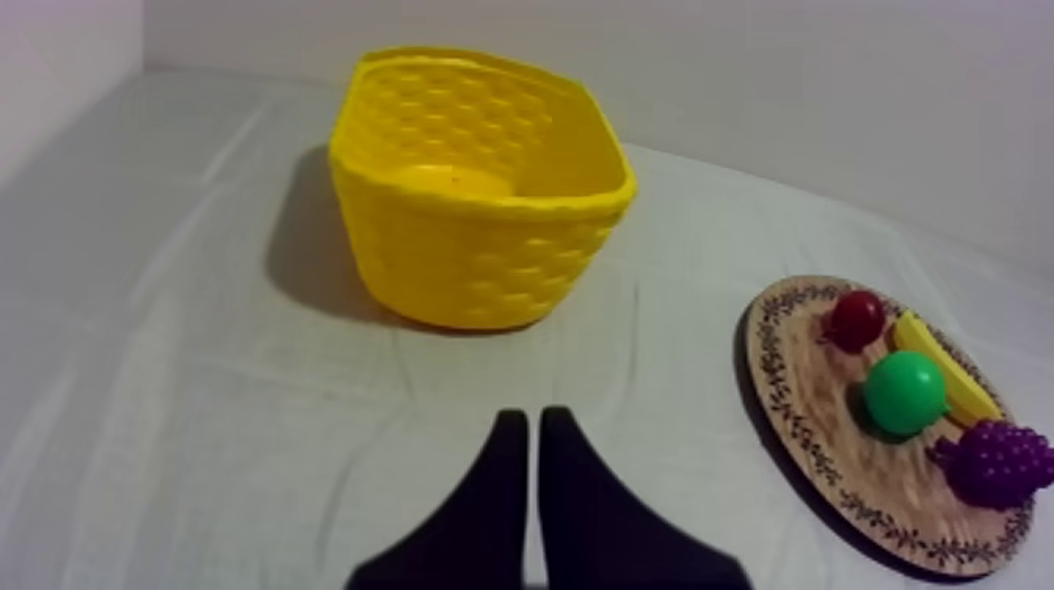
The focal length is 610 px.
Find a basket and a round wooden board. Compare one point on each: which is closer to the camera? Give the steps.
Basket: pixel (474, 149), depth: about 53.3 cm
Round wooden board: pixel (872, 474), depth: about 38.1 cm
Compare the depths: 38.1 < 53.3
Closer: round wooden board
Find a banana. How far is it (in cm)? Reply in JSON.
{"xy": [971, 402], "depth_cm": 43.1}
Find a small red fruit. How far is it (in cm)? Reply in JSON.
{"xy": [854, 322], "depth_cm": 47.1}
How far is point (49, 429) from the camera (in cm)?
25.8
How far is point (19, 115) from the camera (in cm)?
38.4
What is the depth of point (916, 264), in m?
0.683
